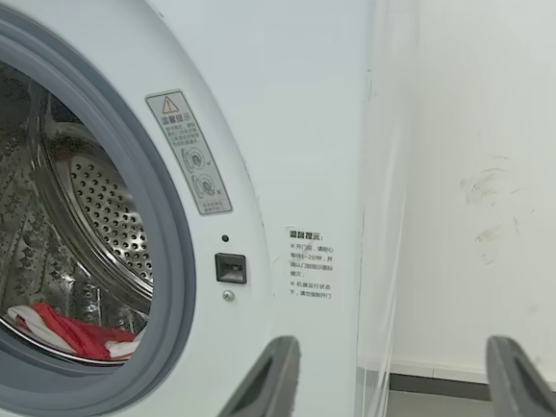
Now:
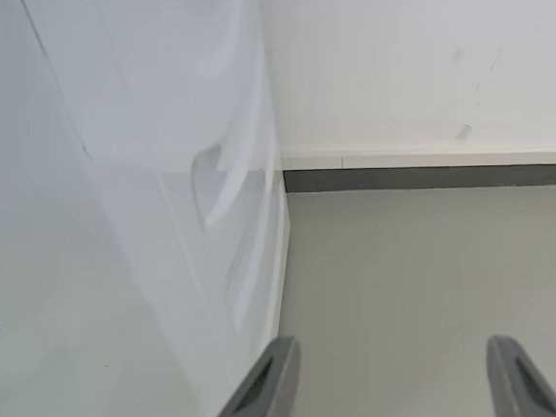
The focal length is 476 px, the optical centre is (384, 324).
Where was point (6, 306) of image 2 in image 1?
out of view
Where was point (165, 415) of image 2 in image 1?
out of view
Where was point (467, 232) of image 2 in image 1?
out of view
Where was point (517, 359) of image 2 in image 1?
on the gripper
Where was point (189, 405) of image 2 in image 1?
out of view
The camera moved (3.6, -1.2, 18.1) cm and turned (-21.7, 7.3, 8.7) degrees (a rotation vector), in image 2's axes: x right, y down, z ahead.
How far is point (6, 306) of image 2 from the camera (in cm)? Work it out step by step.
In image 1: out of view, so can't triangulate
Estimated depth ≈ 22.9 cm
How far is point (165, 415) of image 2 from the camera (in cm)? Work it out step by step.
In image 1: out of view, so can't triangulate
Estimated depth ≈ 31.2 cm
